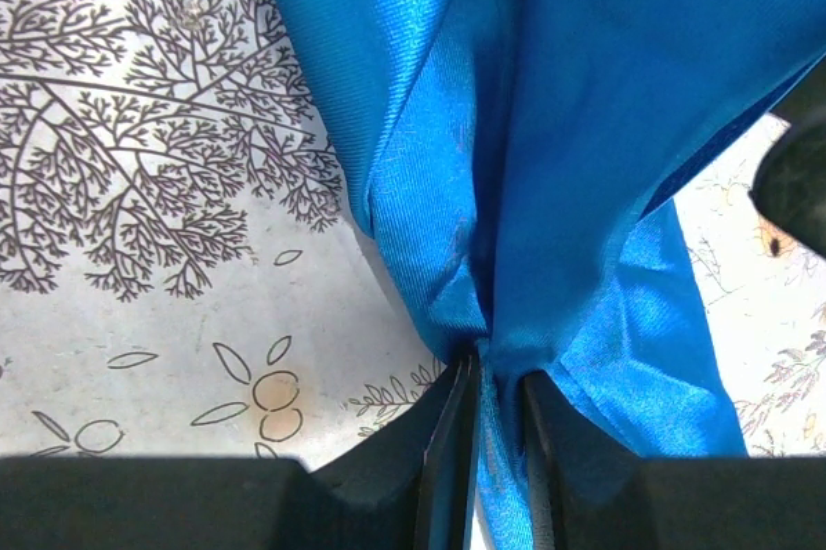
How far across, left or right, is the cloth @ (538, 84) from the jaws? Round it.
1 centimeter to the right or so.
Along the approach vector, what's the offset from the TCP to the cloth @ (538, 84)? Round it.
About 3 centimeters along the axis.
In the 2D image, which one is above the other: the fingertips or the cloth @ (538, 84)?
In the 2D image, the cloth @ (538, 84) is above the fingertips.
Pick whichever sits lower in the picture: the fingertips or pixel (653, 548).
Pixel (653, 548) is lower in the picture.
